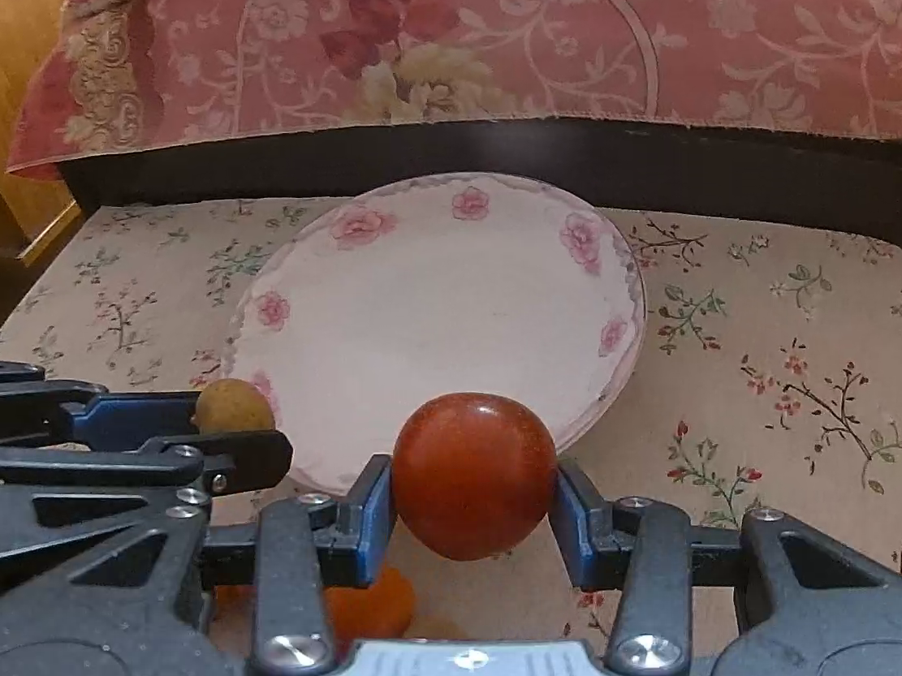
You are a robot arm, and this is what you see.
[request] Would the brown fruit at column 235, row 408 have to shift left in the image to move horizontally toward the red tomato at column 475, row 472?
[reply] no
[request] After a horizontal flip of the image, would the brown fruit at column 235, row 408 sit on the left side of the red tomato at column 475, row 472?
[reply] no
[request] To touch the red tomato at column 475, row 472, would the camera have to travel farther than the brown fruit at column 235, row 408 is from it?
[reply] no
